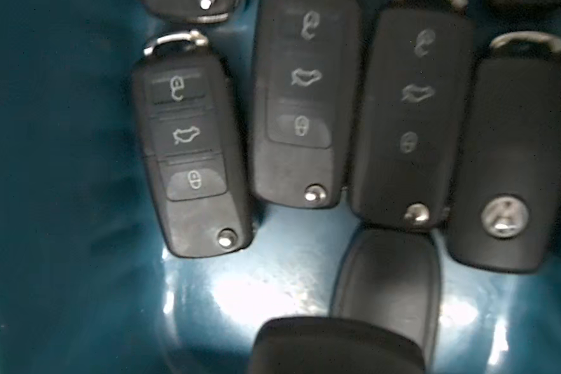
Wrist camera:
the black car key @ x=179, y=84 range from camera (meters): 0.14
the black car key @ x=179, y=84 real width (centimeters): 3
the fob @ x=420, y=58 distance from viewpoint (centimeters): 13
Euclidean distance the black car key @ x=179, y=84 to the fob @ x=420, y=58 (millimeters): 75
